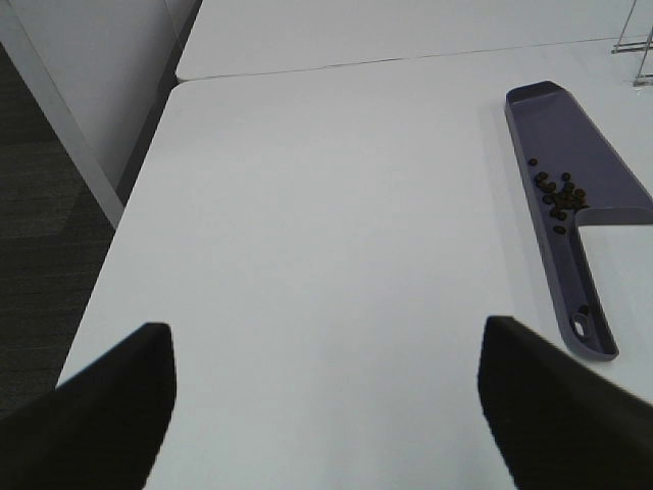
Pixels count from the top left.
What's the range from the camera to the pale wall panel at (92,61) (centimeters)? 58.7 cm.
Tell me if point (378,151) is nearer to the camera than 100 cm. Yes.
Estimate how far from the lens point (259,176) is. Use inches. 21.3 in.
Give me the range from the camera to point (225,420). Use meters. 0.371 m.
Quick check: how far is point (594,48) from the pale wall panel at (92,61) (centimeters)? 59.9 cm.
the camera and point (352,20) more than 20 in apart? Yes.
